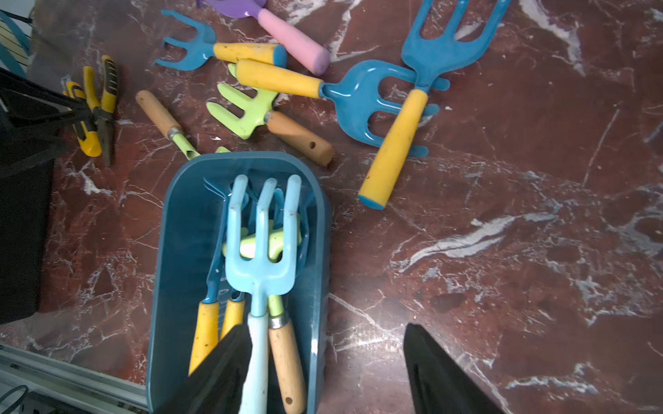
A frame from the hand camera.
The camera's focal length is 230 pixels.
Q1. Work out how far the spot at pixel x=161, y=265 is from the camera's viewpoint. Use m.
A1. 0.220 m.

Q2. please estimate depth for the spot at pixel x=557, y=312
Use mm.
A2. 182 mm.

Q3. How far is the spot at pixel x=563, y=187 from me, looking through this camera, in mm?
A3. 187 mm.

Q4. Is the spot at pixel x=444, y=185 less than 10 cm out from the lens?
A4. No.

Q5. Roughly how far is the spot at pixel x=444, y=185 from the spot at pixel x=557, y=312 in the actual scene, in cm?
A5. 12.3 cm.

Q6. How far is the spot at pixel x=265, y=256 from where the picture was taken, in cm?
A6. 20.8 cm.

